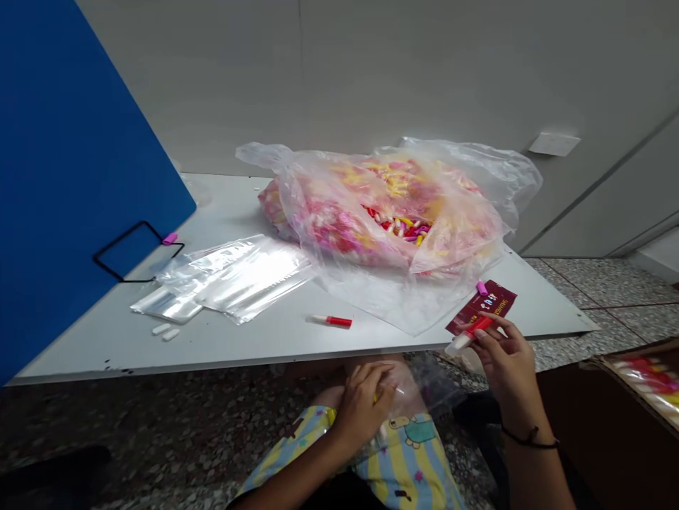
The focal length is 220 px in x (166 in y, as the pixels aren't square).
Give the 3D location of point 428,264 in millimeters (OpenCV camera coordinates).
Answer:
(196, 27, 469)

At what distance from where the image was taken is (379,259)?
52.1 centimetres

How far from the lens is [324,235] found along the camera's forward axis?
19.81 inches

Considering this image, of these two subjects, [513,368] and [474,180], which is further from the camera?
[474,180]

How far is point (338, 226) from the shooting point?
49.6cm

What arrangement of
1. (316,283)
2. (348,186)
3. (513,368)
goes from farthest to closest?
(348,186), (316,283), (513,368)

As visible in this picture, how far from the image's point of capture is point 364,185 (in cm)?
62.4

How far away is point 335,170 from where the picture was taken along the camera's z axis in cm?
66.8

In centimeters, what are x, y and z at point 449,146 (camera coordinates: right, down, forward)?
(36.9, -48.2, 70.4)

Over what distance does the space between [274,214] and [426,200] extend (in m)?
0.409

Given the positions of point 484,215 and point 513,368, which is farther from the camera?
point 484,215

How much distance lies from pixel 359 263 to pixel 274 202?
0.325m

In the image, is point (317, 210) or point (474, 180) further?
point (474, 180)

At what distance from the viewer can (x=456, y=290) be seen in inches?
17.52

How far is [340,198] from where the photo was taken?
558 mm

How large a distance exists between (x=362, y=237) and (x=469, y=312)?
31.3cm

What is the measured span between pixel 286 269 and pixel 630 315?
241.0cm

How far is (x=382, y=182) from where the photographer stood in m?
0.681

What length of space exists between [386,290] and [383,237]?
15.3 cm

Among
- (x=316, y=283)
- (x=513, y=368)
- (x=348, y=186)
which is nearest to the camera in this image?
(x=513, y=368)

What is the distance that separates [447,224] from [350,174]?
0.348m

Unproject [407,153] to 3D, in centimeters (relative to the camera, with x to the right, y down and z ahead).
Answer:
(24.6, -49.1, 78.1)

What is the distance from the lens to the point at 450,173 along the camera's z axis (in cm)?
65.5
